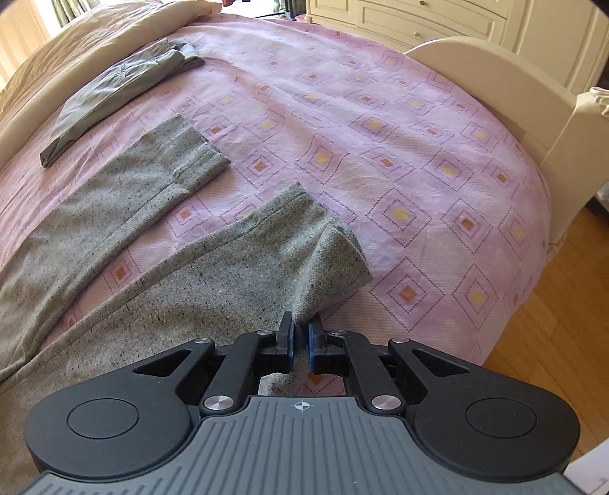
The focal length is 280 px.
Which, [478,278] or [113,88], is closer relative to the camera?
[478,278]

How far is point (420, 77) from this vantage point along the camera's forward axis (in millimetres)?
313

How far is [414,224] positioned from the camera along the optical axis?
0.660 feet

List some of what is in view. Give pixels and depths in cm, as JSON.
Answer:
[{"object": "folded grey garment", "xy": [121, 88], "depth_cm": 34.7}, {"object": "cream footboard", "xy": [506, 95], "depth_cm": 24.1}]

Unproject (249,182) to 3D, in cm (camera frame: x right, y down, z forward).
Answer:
(-4.8, -6.5, 25.0)

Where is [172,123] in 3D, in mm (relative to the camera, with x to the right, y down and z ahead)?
(-159, -161, 296)

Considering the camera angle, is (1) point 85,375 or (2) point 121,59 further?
(2) point 121,59

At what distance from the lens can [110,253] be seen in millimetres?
218

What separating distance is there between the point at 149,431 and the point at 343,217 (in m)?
0.19

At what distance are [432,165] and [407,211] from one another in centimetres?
6.7

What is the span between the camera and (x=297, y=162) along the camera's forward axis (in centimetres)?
25.0

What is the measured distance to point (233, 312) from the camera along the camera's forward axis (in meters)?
0.19

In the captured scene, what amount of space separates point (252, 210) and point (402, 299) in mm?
138

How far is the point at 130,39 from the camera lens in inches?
19.27

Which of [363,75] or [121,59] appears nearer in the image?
[363,75]

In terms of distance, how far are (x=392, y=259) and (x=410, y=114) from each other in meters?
0.19

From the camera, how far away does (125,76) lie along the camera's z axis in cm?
37.1

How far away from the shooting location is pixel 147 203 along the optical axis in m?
0.24
